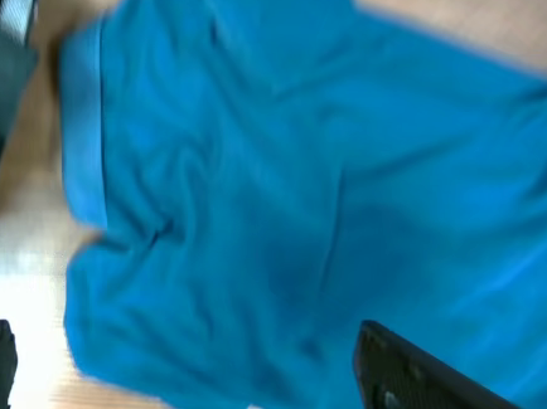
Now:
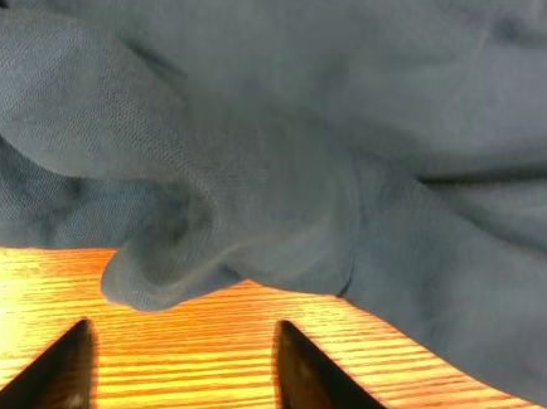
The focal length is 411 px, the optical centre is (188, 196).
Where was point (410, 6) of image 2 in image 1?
[324, 176]
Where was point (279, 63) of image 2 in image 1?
[264, 197]
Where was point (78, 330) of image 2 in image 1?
on the gripper
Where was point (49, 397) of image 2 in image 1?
on the gripper
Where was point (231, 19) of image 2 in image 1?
[245, 177]
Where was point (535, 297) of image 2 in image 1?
[395, 322]
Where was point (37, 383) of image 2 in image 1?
on the gripper
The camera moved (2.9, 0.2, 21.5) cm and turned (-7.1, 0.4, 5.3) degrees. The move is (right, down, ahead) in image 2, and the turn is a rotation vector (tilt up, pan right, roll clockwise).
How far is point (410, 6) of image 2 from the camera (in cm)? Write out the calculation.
In image 1: (324, 176)
Lens distortion: small
Corrected for the turn = (324, 176) rotated by (7.1, -0.4, -5.3) degrees = (318, 112)
Shift in y = 112 - 6 = 106 px
Pixels from centre = 112 - 196 = -84 px
Depth = (focal length * move down - pixels from centre * move ahead) / shift = (411 * 0.2 - (-84) * 21.5) / 106 = (82.2 - (-1806)) / 106 = 1888.2 / 106 = 17.8 cm
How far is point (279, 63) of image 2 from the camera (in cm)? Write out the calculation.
In image 1: (264, 197)
Lens distortion: small
Corrected for the turn = (264, 197) rotated by (7.1, -0.4, -5.3) degrees = (259, 139)
Shift in y = 139 - 63 = 76 px
Pixels from centre = 139 - 196 = -57 px
Depth = (focal length * move down - pixels from centre * move ahead) / shift = (411 * 0.2 - (-57) * 21.5) / 76 = (82.2 - (-1225.5)) / 76 = 1307.7 / 76 = 17.2 cm
